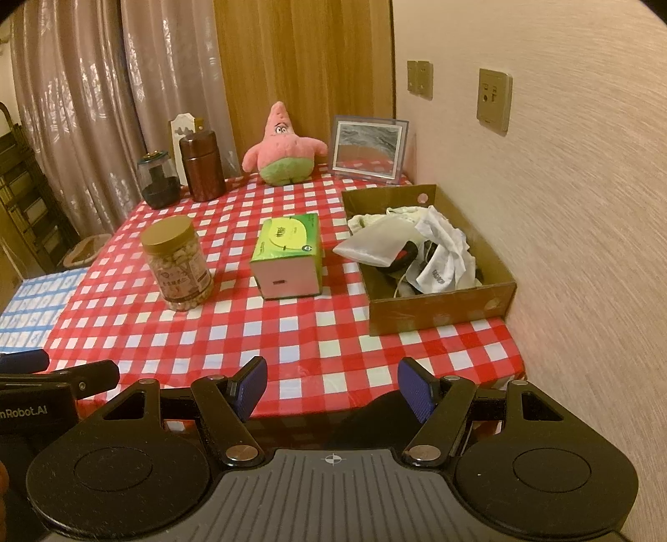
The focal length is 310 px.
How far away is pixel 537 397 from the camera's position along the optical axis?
0.240ft

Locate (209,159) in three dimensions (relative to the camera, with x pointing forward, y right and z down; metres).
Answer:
(0.755, -0.331, -0.362)

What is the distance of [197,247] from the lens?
1.525 ft

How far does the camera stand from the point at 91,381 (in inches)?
5.33

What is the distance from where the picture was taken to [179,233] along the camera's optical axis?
42.6 centimetres

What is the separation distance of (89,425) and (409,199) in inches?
26.32

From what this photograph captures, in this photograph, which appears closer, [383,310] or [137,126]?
[383,310]

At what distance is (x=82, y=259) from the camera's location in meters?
1.702

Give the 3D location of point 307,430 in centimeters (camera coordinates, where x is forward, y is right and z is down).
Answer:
(36.4, -2.8, 17.4)

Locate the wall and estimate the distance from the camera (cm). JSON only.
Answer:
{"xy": [583, 229], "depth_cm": 22.9}

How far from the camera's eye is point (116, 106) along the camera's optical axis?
4.261 ft

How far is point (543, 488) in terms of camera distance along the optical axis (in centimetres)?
4.0

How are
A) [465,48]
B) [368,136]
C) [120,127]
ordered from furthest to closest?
[120,127]
[368,136]
[465,48]

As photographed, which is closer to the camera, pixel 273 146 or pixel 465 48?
pixel 465 48

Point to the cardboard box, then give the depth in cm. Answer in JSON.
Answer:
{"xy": [442, 309], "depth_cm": 39.1}

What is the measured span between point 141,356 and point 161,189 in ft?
1.911

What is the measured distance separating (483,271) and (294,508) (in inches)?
19.44

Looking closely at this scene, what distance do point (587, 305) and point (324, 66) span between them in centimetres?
86.2

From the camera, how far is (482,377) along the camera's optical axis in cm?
34.6
